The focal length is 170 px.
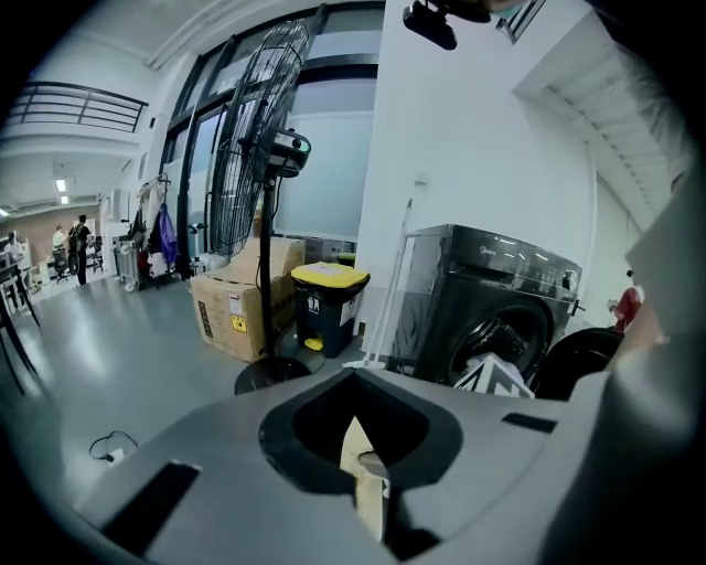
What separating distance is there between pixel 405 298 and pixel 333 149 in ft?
4.774

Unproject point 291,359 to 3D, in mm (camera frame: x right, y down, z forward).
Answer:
(-363, 460, 948)

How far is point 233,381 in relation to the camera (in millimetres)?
725

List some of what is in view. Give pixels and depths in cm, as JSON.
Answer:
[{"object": "cardboard box", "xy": [227, 298], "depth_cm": 75.5}, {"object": "white pictogram", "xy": [314, 304], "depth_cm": 97.9}, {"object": "yellow sticker", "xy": [238, 323], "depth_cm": 79.1}]

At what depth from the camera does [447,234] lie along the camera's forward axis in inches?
15.62

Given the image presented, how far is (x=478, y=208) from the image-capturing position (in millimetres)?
939

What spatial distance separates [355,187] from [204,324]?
157.8 cm

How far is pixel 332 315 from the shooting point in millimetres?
955

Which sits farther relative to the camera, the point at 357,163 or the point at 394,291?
the point at 357,163

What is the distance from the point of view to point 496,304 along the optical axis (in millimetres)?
378

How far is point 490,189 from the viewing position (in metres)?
0.880

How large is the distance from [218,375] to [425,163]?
184.4 centimetres

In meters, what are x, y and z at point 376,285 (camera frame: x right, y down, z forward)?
(0.190, 0.004, 1.205)

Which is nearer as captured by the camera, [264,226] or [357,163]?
[264,226]

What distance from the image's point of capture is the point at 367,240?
1132 mm

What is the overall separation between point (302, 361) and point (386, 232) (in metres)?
1.021

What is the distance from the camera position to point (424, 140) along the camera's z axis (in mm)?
883

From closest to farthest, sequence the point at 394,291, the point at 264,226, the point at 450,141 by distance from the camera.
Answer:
the point at 264,226, the point at 394,291, the point at 450,141
